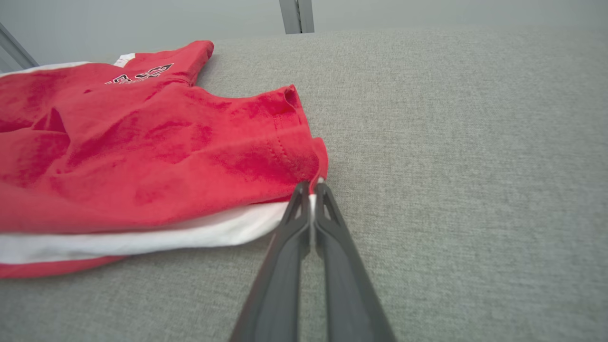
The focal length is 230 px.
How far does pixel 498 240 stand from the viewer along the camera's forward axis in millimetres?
103

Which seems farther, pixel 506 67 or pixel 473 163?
pixel 506 67

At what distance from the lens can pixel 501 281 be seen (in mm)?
94

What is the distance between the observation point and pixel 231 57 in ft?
0.891

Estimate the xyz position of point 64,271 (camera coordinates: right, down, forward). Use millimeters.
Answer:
(-125, 54, 117)

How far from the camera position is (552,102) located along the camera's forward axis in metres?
0.155

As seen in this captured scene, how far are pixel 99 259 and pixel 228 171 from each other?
0.081m

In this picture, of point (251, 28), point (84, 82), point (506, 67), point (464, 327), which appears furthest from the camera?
point (251, 28)

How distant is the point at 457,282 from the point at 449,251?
1.3 centimetres

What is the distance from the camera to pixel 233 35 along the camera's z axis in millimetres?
619

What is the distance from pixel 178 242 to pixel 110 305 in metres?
0.046

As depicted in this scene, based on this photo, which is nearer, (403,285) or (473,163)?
(403,285)

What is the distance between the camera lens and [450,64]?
0.198 m

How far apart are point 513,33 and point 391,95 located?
0.601 ft

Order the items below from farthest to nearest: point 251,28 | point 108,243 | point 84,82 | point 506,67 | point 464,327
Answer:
point 251,28, point 84,82, point 506,67, point 108,243, point 464,327

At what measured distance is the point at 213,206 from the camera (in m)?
0.110

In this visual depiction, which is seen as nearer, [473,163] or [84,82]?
[473,163]

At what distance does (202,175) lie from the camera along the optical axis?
118 mm

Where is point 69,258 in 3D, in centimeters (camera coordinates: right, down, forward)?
(-12.0, 4.6, 11.5)

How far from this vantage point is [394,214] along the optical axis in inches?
4.61

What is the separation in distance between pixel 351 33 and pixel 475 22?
41.6cm

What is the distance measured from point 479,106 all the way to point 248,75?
0.194 m

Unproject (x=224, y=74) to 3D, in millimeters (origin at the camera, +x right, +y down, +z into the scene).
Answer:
(-80, -97, 238)
